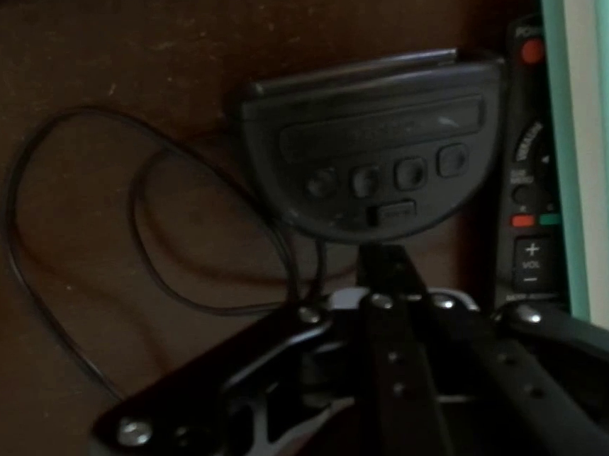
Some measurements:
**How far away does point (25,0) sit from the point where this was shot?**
7.4in

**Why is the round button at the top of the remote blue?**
It isn't blue; the round button at the top of the remote is red.

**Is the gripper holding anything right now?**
Nothing that I can see

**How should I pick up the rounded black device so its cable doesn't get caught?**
Grip it by its body and lift slowly, keeping the loose cable clear of the gripper.

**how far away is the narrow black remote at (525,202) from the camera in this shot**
7.9in

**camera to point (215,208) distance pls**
8.6in

